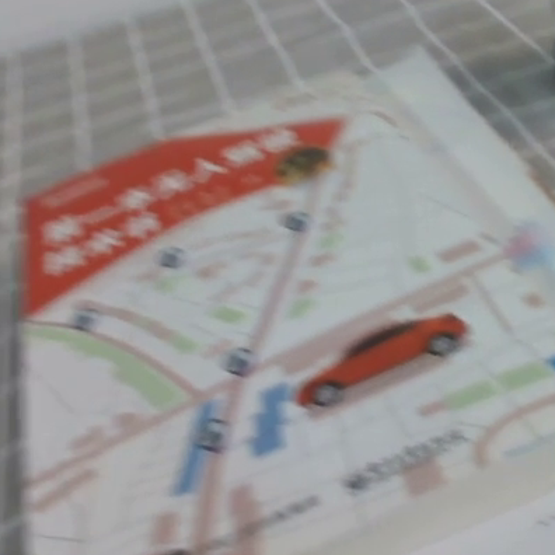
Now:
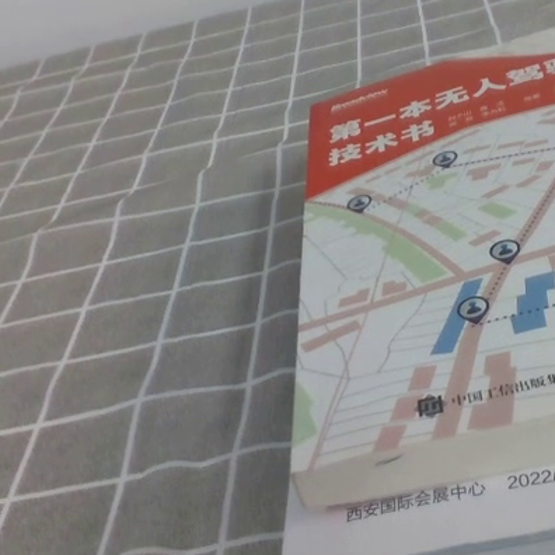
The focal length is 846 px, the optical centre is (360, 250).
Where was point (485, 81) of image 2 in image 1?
[205, 163]
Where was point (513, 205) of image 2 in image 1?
[243, 307]
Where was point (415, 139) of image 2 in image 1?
[139, 236]
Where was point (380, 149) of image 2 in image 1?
[103, 250]
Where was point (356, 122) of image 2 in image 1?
[75, 219]
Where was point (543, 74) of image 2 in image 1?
[260, 153]
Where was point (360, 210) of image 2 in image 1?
[86, 328]
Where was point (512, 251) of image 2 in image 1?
[245, 362]
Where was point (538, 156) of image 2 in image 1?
[263, 248]
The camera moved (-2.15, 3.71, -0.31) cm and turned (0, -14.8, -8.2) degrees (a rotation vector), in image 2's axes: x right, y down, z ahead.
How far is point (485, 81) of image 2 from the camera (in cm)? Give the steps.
Same point in image 1: (205, 163)
Lens distortion: small
Corrected for the turn = (205, 163) rotated by (0, 14.8, 8.2) degrees = (438, 159)
Parallax in y = 159 − 81 = 78 px
Pixels from centre = 159 − 250 = -91 px
Depth = (focal length × move down − pixels from centre × move ahead) ÷ parallax = (846 × 3.71 − (-91) × (-0.31)) ÷ 78 = (3138.66 − 28.21) ÷ 78 = 3110.45 ÷ 78 = 39.9 cm
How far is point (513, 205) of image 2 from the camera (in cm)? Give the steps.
Same point in image 1: (243, 307)
Lens distortion: small
Corrected for the turn = (243, 307) rotated by (0, 14.8, 8.2) degrees = (455, 305)
Parallax in y = 305 − 205 = 100 px
Pixels from centre = 305 − 250 = 55 px
Depth = (focal length × move down − pixels from centre × move ahead) ÷ parallax = (846 × 3.71 − 55 × (-0.31)) ÷ 100 = (3138.66 − (-17.05)) ÷ 100 = 3155.71 ÷ 100 = 31.6 cm
